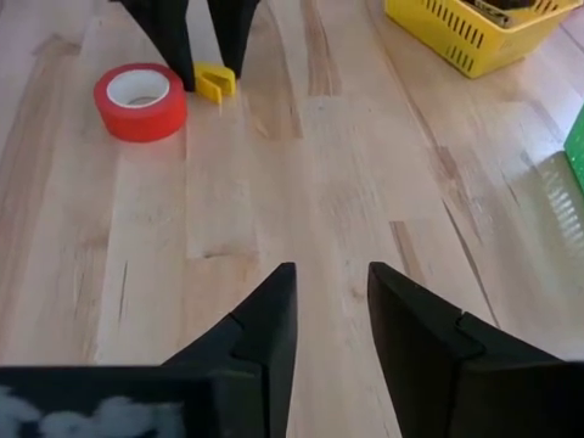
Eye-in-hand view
Operator: Identify the one closer to the camera: point x=186, y=106 or point x=39, y=380.
Robot: point x=39, y=380
Operator: Compare the depth of point x=475, y=43 and point x=462, y=209. Which is farther?
Robot: point x=475, y=43
Operator: Point x=360, y=381 or point x=104, y=186, farther from camera?
Robot: point x=104, y=186
Operator: How far is it from point x=186, y=106 over to point x=22, y=319? Measure in m. Leave out the unit.
Robot: 0.183
Operator: Tell me the distance between point x=104, y=186 and point x=360, y=381. Measure in m. Leave out the unit.
Robot: 0.201
Operator: What's the distance from my viewpoint to point x=22, y=319? Measure in m. Leave out the unit.
Robot: 0.213
